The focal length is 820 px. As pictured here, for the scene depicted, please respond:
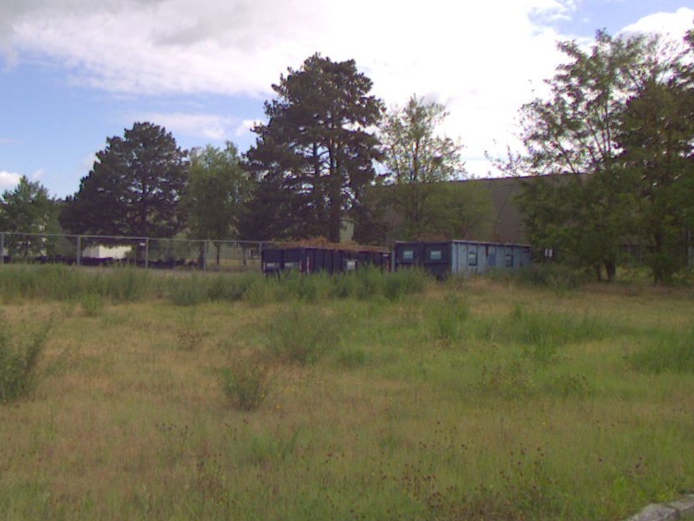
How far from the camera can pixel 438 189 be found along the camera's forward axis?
71.4 meters

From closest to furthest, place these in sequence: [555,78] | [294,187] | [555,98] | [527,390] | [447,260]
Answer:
[527,390]
[447,260]
[555,78]
[555,98]
[294,187]

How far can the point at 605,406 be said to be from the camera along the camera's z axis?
339 inches

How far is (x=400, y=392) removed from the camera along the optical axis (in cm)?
886

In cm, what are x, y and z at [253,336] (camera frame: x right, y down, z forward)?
(-153, 118, 1333)

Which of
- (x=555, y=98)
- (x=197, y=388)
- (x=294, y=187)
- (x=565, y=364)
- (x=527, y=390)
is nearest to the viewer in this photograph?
(x=197, y=388)

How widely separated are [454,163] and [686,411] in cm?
6133

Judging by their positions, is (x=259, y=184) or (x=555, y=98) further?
(x=259, y=184)

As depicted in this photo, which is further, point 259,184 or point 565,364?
point 259,184

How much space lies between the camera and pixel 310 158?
73.6 m

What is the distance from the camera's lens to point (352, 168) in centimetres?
7075

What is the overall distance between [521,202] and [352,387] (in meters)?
26.5

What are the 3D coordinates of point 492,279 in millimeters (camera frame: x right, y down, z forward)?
(4822, 649, 29998)

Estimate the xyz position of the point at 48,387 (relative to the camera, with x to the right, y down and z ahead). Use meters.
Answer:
(-3.05, 1.27, 8.07)

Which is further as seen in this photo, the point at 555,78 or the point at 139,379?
the point at 555,78

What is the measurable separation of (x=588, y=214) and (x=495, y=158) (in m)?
4.55

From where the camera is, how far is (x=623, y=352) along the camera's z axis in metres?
12.3

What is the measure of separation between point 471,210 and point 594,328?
5498 centimetres

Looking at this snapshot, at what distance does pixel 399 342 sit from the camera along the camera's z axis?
1306cm

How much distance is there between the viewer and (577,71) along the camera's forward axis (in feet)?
119

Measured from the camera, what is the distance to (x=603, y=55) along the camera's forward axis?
34.2 m

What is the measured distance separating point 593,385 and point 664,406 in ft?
3.27

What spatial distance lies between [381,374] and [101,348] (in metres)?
3.78
